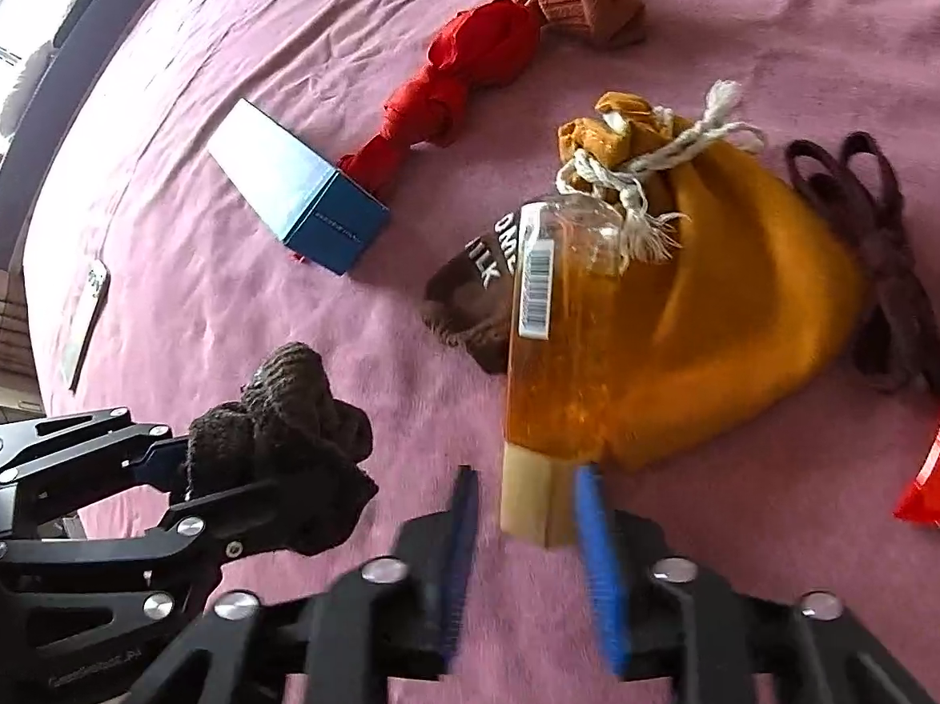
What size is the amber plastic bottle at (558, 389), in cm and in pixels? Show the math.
Physical size ≈ 12.3 cm
Edge pixels: (546, 545), (574, 194)
Size in the image = √((574 − 546)² + (545 − 194)²) = 352 px
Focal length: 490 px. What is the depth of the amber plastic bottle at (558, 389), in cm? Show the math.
Distance from the camera = focal length × physical size / size in the image = 490 × 12.3 / 352 = 17.1 cm
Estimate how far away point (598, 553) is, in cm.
9.1
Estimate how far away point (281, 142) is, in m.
0.231
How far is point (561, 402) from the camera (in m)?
0.160
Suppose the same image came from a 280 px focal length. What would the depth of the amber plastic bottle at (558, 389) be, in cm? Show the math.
Distance from the camera = focal length × physical size / size in the image = 280 × 12.3 / 352 = 9.8 cm
